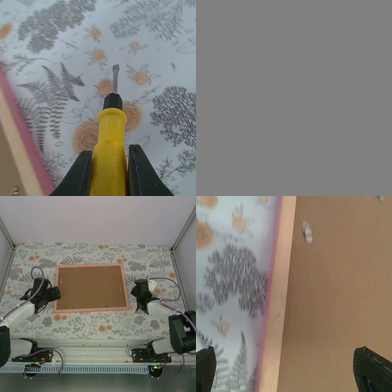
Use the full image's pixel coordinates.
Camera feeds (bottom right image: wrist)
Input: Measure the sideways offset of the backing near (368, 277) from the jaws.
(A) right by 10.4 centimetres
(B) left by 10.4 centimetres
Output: A
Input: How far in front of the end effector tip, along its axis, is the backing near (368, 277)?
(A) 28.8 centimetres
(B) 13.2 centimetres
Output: B
